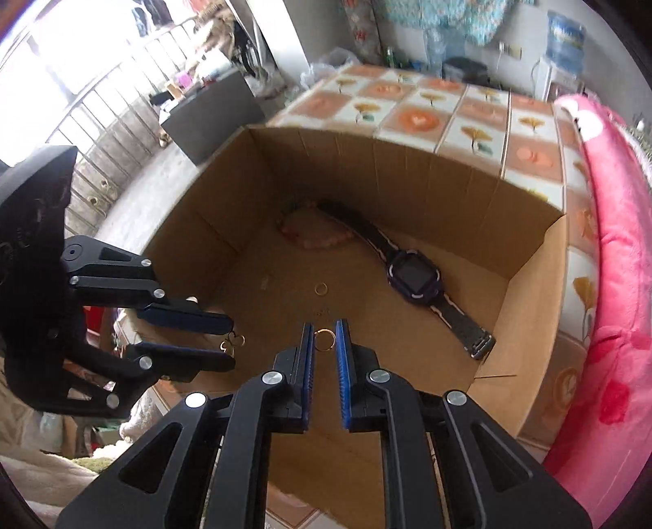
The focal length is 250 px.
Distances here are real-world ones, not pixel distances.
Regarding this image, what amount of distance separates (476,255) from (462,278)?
26 mm

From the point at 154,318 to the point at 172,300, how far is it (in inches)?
0.57

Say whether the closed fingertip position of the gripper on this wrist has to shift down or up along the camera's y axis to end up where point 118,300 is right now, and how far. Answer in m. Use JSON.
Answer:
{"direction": "up", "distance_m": 0.020}

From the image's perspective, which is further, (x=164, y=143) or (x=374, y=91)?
(x=164, y=143)

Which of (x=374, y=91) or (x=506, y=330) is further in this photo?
(x=374, y=91)

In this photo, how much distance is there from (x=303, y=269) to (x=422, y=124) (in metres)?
0.295

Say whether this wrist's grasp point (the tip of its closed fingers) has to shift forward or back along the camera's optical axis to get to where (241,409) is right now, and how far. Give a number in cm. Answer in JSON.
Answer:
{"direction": "back", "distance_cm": 7.4}

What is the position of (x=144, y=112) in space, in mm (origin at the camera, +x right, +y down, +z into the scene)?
(-1694, -1476, 1553)

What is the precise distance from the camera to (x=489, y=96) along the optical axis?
332 millimetres

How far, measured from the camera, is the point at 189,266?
223 mm

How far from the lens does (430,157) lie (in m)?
0.158

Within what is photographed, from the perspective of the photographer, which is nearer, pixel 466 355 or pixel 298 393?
pixel 298 393

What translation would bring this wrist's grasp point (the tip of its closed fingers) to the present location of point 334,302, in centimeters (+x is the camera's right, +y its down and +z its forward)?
(0.8, -0.4, 10.9)

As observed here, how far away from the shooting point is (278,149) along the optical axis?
0.233 meters

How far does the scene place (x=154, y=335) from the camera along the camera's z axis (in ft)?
0.490

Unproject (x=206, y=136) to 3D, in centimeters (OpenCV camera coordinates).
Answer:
(-70.4, -79.0, 122.5)

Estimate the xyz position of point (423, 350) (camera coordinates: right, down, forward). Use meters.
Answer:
(0.086, 0.072, 0.198)

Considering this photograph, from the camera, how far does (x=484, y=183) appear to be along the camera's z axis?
14.5 cm

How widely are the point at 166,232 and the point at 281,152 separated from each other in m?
0.138

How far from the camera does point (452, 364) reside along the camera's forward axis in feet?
0.608

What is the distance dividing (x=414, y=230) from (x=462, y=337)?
11.1cm

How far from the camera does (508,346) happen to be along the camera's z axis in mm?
138

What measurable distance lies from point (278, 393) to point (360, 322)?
16.7cm

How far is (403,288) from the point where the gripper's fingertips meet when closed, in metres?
0.108

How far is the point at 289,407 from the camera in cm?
6.1

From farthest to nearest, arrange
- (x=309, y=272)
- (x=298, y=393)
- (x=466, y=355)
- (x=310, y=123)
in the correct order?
(x=310, y=123)
(x=309, y=272)
(x=466, y=355)
(x=298, y=393)

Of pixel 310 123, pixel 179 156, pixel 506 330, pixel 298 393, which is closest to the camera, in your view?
pixel 298 393
